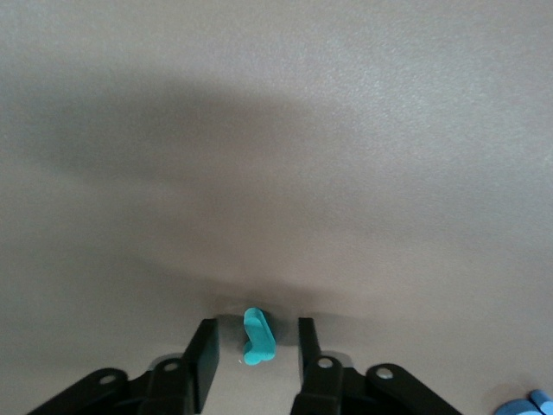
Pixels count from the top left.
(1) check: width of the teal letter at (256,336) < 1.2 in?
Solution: yes
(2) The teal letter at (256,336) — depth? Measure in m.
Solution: 0.162 m
